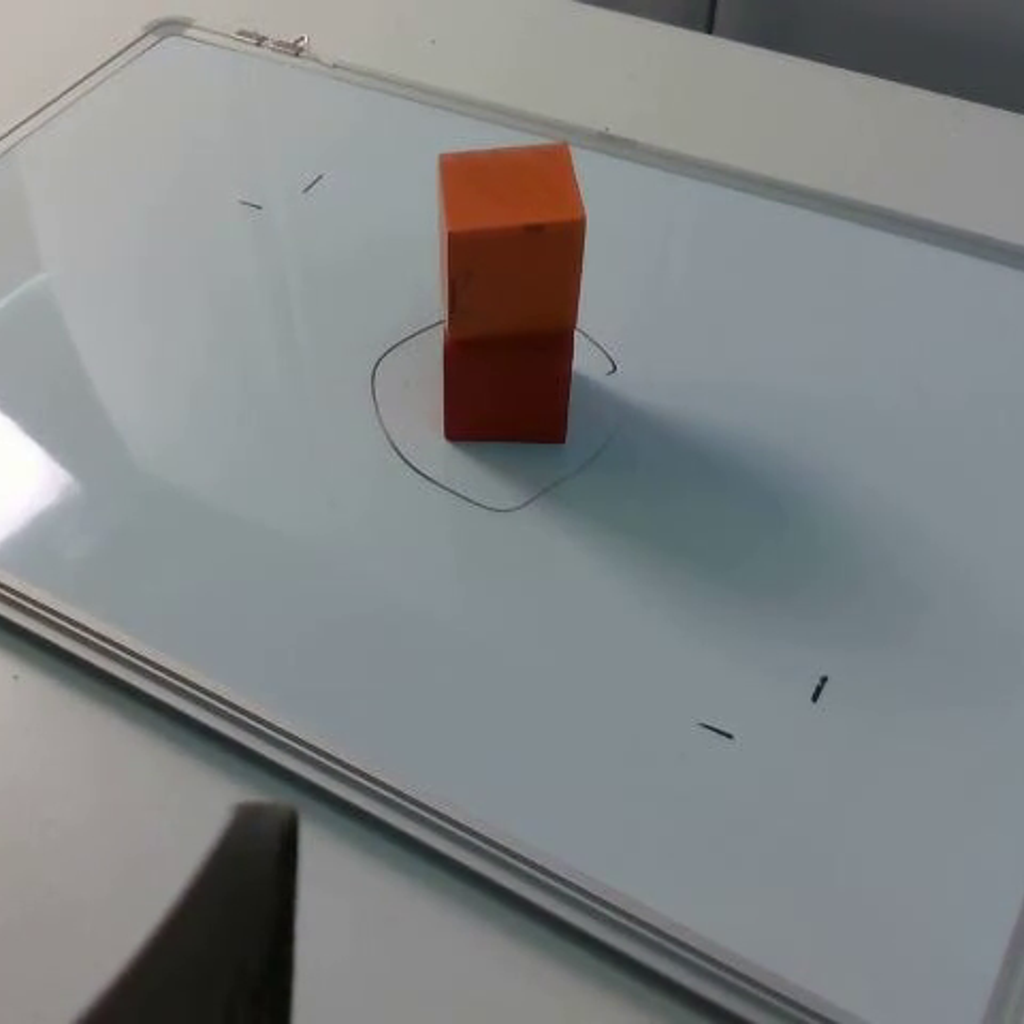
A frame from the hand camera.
[request] Which way should the camera pan to push the board at <698, 656> out of the frame as quickly as possible: left or right?
A) left B) right
[reply] A
[request] Because of the board at <698, 656>, which side of the frame is the safe lane, right or left?
A) right B) left
[reply] B
